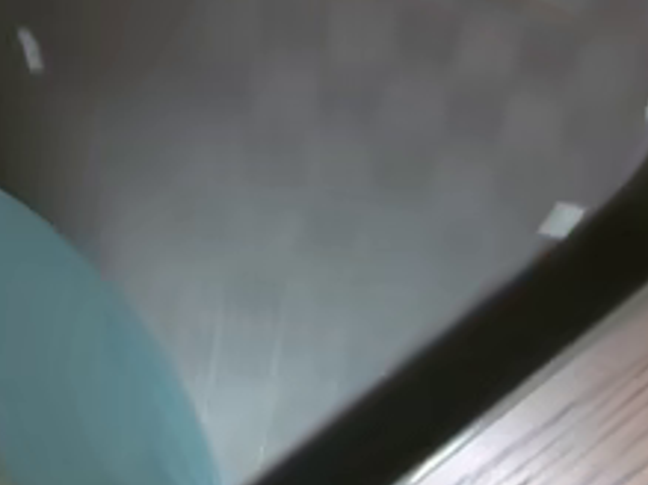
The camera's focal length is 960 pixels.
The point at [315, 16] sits 0.179 metres from the camera.
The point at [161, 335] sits 0.182 metres from the camera.
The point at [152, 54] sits 0.172 metres from the camera.
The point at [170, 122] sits 0.175 metres from the camera.
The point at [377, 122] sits 0.187 metres from the camera.
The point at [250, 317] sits 0.187 metres from the camera.
